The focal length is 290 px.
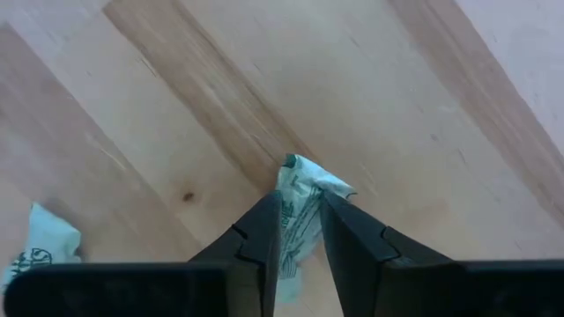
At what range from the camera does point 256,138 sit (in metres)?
0.107

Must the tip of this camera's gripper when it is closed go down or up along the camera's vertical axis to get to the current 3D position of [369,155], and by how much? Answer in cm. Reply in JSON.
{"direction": "up", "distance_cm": 1.9}

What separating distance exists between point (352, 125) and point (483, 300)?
0.244 feet

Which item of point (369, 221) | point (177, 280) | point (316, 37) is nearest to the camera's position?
point (177, 280)

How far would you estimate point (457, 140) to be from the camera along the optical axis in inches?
4.12

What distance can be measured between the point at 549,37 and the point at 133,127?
15.2cm

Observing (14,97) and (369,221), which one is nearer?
(369,221)

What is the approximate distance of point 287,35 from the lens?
0.101m

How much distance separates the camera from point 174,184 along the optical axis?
11.1 centimetres

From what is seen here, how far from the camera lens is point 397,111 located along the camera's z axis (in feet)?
0.341

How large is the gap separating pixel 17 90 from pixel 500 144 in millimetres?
181

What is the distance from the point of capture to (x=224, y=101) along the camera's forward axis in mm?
106

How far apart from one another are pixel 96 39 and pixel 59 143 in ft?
0.140

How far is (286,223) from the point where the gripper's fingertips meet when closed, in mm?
11

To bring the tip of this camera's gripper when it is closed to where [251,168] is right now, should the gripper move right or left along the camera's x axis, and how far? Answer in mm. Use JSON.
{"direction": "left", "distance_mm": 21}

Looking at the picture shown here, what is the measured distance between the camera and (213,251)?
0.206 feet

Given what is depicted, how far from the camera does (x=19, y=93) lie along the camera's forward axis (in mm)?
108

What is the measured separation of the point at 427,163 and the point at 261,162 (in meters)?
0.062

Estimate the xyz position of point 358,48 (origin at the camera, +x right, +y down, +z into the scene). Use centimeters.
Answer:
(2.8, -3.8, 10.1)

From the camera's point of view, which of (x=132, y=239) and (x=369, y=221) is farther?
(x=132, y=239)

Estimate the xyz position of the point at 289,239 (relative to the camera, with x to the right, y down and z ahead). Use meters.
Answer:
(0.003, 0.032, 0.109)

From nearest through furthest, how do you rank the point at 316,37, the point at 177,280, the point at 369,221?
1. the point at 177,280
2. the point at 369,221
3. the point at 316,37

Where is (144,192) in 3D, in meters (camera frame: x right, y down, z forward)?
(-0.053, 0.014, 0.112)

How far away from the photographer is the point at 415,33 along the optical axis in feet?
0.328

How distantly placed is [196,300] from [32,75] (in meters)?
0.118

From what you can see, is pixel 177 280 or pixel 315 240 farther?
pixel 315 240

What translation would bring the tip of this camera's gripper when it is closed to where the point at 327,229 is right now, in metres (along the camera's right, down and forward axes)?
(0.005, 0.006, -0.013)
